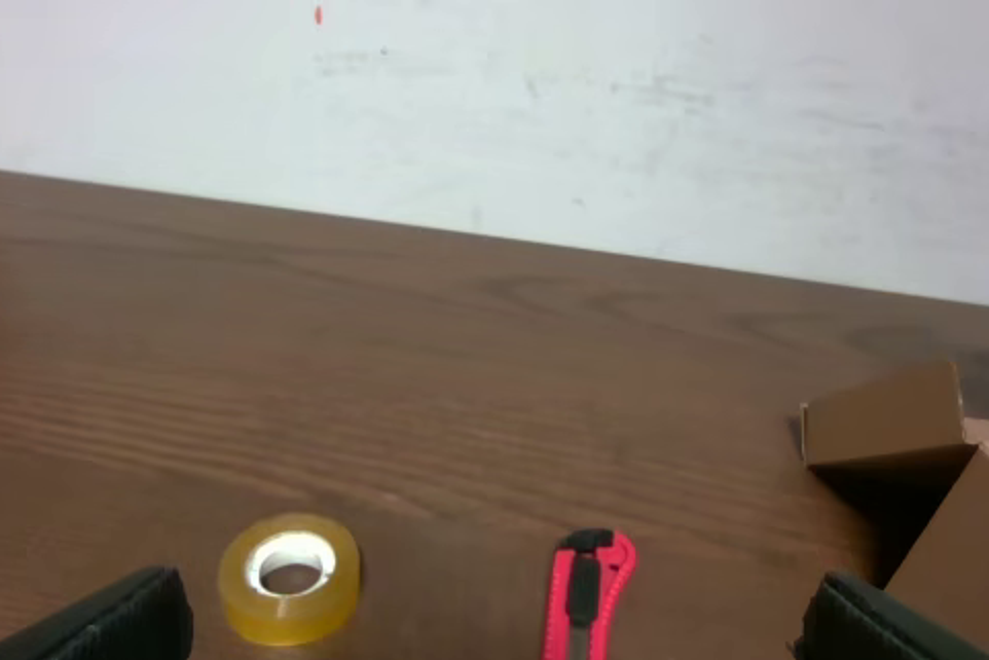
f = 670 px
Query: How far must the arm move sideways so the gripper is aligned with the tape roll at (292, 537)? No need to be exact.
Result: left by 3 in
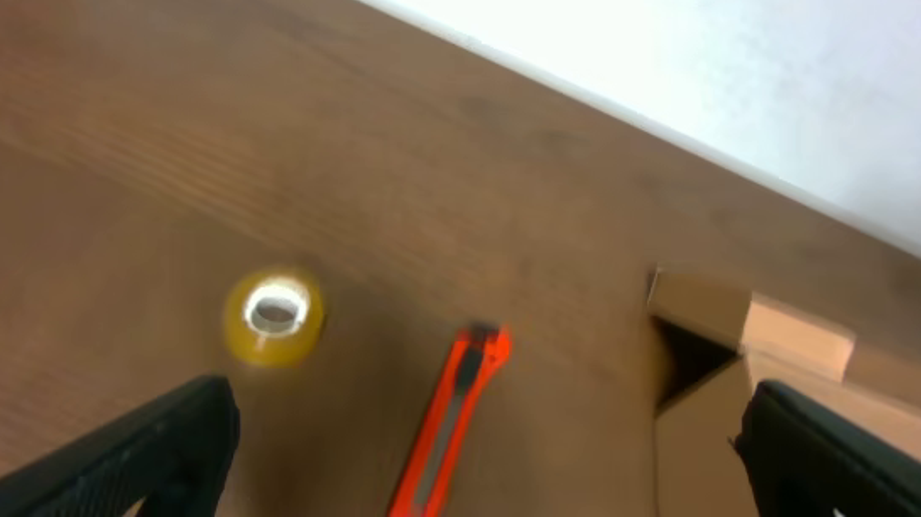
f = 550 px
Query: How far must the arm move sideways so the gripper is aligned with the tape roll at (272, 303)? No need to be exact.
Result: left by 5 in
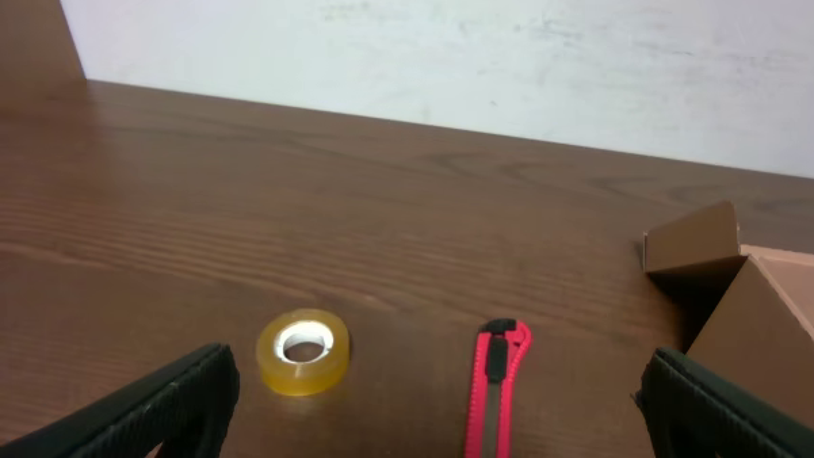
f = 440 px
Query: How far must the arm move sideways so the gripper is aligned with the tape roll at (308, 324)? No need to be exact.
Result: left by 3 in
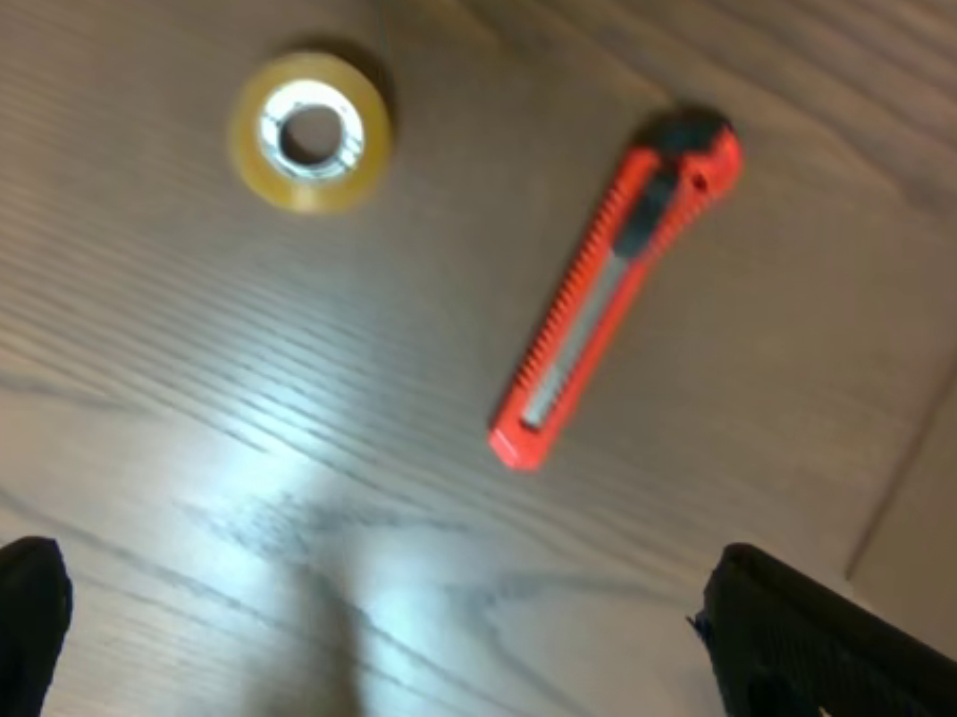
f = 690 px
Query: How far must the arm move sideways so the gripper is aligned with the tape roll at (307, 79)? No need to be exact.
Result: left by 1 in
